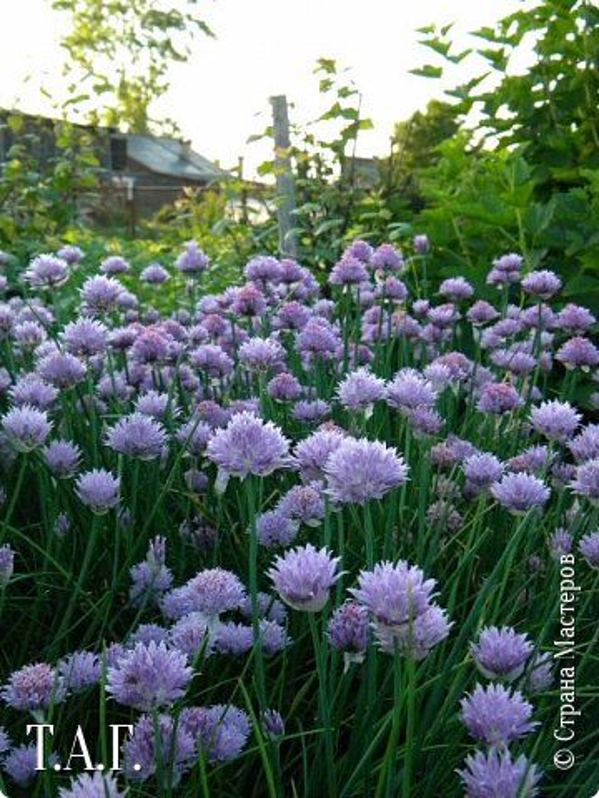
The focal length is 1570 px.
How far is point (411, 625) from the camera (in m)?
0.718
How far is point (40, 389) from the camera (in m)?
0.926
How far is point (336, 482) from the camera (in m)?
0.771
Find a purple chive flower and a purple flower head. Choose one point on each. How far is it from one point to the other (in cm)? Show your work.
Purple chive flower: at (148, 677), depth: about 72.6 cm
Purple flower head: at (363, 471), depth: about 76.7 cm
Offset across the image: about 13.7 cm
Depth offset = 76.7 - 72.6 = 4.1 cm
Straight-line distance = sqrt(offset across the image^2 + depth offset^2) = sqrt(13.7^2 + 4.1^2) = 14.3 cm
